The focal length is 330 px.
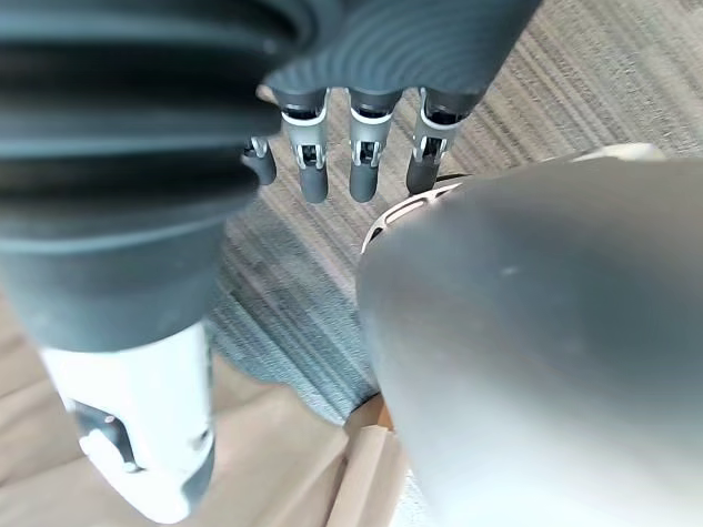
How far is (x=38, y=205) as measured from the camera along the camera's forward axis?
0.046m

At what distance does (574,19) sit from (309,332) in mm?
723

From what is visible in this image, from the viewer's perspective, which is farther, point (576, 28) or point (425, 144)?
point (576, 28)

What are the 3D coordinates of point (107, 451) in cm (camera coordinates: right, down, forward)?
(-5.8, 4.4, 7.5)

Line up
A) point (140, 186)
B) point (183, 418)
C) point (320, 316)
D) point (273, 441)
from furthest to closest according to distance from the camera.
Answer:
point (320, 316) → point (273, 441) → point (183, 418) → point (140, 186)

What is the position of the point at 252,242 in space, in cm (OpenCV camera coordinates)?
(-20.7, -4.4, 69.9)

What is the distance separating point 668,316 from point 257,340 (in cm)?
72.4

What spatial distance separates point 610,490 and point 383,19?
0.114 meters

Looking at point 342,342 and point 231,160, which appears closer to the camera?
point 231,160

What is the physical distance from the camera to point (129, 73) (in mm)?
46

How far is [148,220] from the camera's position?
0.052 metres

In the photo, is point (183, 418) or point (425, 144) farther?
point (425, 144)

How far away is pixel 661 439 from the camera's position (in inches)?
2.97

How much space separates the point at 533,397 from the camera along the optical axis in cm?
9.6

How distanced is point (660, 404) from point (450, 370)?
5.5 cm

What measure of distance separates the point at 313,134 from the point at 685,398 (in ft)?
0.443

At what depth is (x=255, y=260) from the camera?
704 millimetres

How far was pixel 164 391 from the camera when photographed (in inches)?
2.87

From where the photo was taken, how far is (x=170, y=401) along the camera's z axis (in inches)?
2.95

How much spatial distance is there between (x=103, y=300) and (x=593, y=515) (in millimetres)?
116

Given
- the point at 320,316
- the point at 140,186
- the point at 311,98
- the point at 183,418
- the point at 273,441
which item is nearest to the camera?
the point at 140,186

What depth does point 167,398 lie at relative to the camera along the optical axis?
7.4 centimetres

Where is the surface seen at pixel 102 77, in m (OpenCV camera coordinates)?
(-0.033, -0.025, 0.044)
